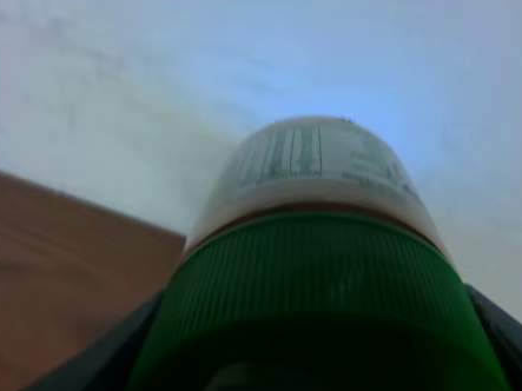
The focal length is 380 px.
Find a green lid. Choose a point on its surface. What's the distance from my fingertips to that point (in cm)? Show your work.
Where the fingertips would meet: pixel (307, 322), depth ≈ 9.5 cm
Green lid: pixel (316, 290), depth ≈ 5.7 cm
Forward = object depth − fingertip depth = 5.7 − 9.5 = -3.8 cm
Right of the fingertips ≈ 0.1 cm
Down from the fingertips ≈ -1.9 cm
Distance = √(forward² + right² + down²) = √((-3.8)² + 0.1² + (-1.9)²) = 4.2 cm
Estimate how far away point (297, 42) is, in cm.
23.0
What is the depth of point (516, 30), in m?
0.211
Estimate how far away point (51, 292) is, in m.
0.270
